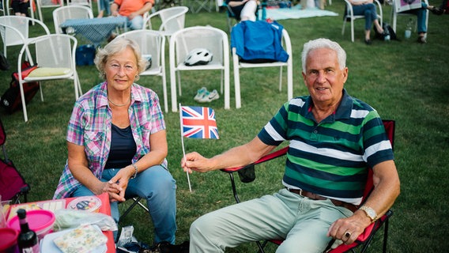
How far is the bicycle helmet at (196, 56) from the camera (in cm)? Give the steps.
Edges: (185, 58), (212, 56)
Actual size ≈ 36.0 cm
Size in the image = √((212 − 185)² + (58 − 56)²) = 27 px
Focal length ≈ 430 px
Distance = focal length × actual size / size in the image = 430 × 36.0 / 27 = 573.3 cm
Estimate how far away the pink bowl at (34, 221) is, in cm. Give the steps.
Edges: (6, 224), (53, 224)
Actual size ≈ 20.2 cm
Size in the image = 53 − 6 = 47 px
Distance = focal length × actual size / size in the image = 430 × 20.2 / 47 = 184.8 cm
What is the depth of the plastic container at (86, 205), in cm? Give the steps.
Edges: (70, 201), (101, 205)
Actual size ≈ 15.4 cm
Size in the image = √((101 − 70)² + (205 − 201)²) = 31 px
Distance = focal length × actual size / size in the image = 430 × 15.4 / 31 = 213.6 cm
